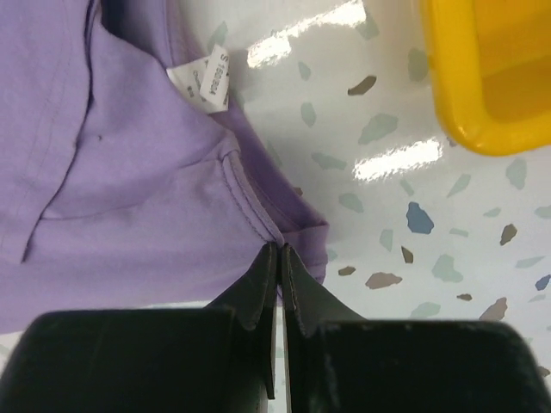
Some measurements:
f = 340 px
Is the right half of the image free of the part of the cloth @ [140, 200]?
Yes.
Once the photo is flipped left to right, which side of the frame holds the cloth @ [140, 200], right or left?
Right.
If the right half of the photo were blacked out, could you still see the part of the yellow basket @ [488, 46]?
No.
